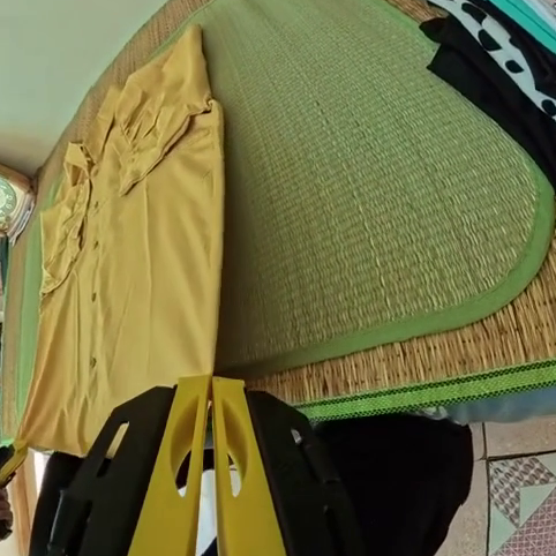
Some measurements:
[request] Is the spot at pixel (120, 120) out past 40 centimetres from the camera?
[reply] yes
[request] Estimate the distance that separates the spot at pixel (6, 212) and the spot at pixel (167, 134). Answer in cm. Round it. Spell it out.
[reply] one hundred twelve centimetres
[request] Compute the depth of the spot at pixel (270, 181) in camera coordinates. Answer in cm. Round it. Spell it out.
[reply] thirty-three centimetres
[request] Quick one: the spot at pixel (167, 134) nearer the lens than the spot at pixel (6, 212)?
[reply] yes
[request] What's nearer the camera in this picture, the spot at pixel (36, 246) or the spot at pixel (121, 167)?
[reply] the spot at pixel (121, 167)
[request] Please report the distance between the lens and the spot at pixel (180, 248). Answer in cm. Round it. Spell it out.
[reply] thirty-seven centimetres
